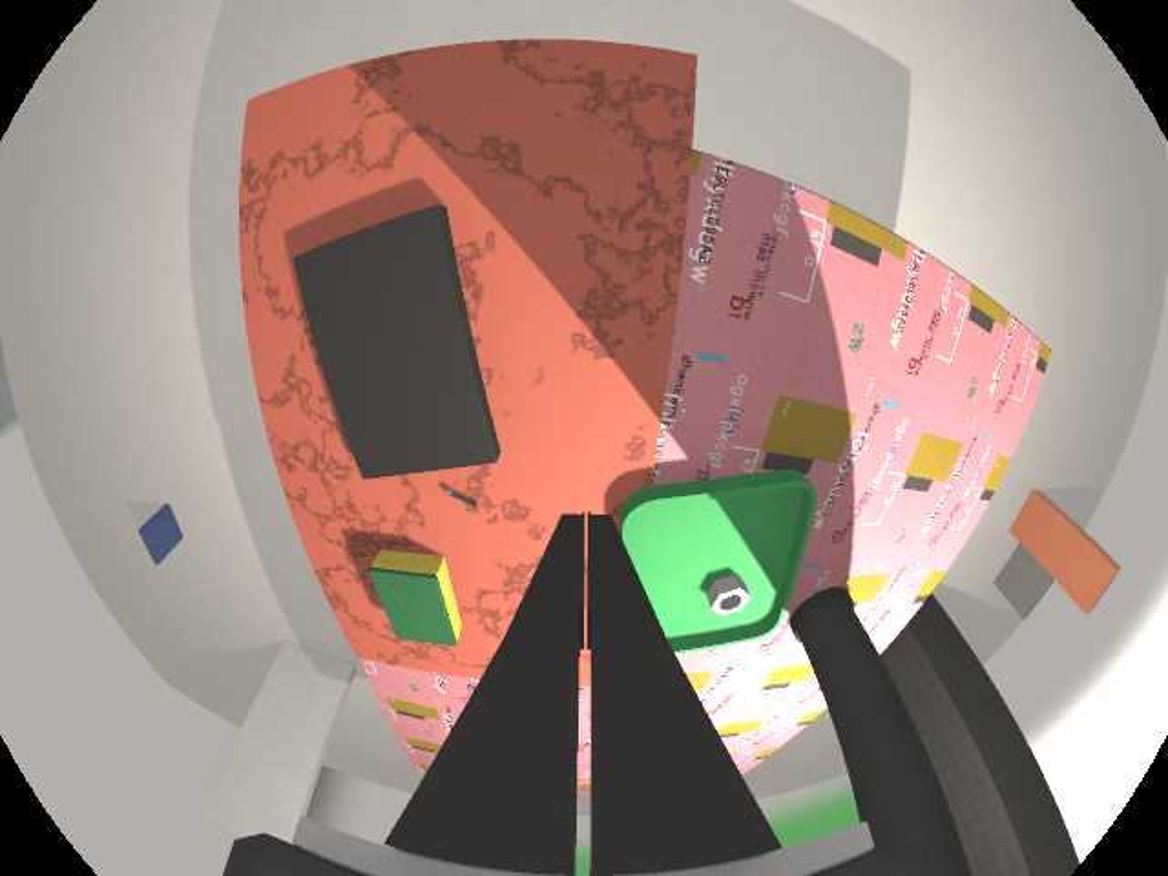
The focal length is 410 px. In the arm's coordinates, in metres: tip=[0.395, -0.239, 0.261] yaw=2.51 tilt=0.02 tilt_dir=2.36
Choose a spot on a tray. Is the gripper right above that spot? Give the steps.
Tray: at (719, 550)
Where the gripper would land: (581, 354)
Offset right in the image ≈ 0.136 m
Offset up in the image ≈ -0.188 m
Image right, in the arm's axes = (cos(yaw), sin(yaw)) = (cos(2.51), sin(2.51)) = (-0.807, 0.590)
Image up, in the arm's axes = (-sin(yaw), cos(yaw)) = (-0.590, -0.807)
Move = offset right * image right + offset up * image up = 0.136 * (-0.807, 0.590) + (-0.188) * (-0.590, -0.807) = (0.001, 0.232) m
Target = tip + move = (0.395, -0.239) + (0.001, 0.232) = (0.396, -0.007) m
Length of the move = sqrt(0.001^2 + 0.232^2) = 0.232 m
Lined up (within 0.02 m)? 0.232 >= 0.02, so no
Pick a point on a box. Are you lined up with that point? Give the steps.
Box: at (398, 347)
Where the gripper would land: (581, 354)
Offset right in the image ≈ -0.131 m
Offset up in the image ≈ 0.015 m
Image right, in the arm's axes = (cos(yaw), sin(yaw)) = (cos(2.51), sin(2.51)) = (-0.807, 0.590)
Image up, in the arm's axes = (-sin(yaw), cos(yaw)) = (-0.590, -0.807)
Move = offset right * image right + offset up * image up = -0.131 * (-0.807, 0.590) + 0.015 * (-0.590, -0.807) = (0.097, -0.089) m
Target = tip + move = (0.395, -0.239) + (0.097, -0.089) = (0.492, -0.328) m
Length of the move = sqrt(0.097^2 + (-0.089)^2) = 0.132 m
Lined up (within 0.02 m)? 0.132 >= 0.02, so no
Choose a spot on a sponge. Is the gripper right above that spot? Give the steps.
Sponge: at (417, 597)
Where the gripper would land: (581, 354)
Offset right in the image ≈ -0.163 m
Offset up in the image ≈ -0.227 m
Image right, in the arm's axes = (cos(yaw), sin(yaw)) = (cos(2.51), sin(2.51)) = (-0.807, 0.590)
Image up, in the arm's axes = (-sin(yaw), cos(yaw)) = (-0.590, -0.807)
Move = offset right * image right + offset up * image up = -0.163 * (-0.807, 0.590) + (-0.227) * (-0.590, -0.807) = (0.265, 0.087) m
Target = tip + move = (0.395, -0.239) + (0.265, 0.087) = (0.660, -0.152) m
Length of the move = sqrt(0.265^2 + 0.087^2) = 0.279 m
Lined up (within 0.02 m)? 0.279 >= 0.02, so no
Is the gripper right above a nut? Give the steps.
Nut: at (723, 590)
Where the gripper would land: (581, 354)
Offset right in the image ≈ 0.145 m
Offset up in the image ≈ -0.230 m
Image right, in the arm's axes = (cos(yaw), sin(yaw)) = (cos(2.51), sin(2.51)) = (-0.807, 0.590)
Image up, in the arm's axes = (-sin(yaw), cos(yaw)) = (-0.590, -0.807)
Move = offset right * image right + offset up * image up = 0.145 * (-0.807, 0.590) + (-0.230) * (-0.590, -0.807) = (0.019, 0.271) m
Target = tip + move = (0.395, -0.239) + (0.019, 0.271) = (0.414, 0.032) m
Length of the move = sqrt(0.019^2 + 0.271^2) = 0.272 m
Lined up (within 0.02 m)? 0.272 >= 0.02, so no
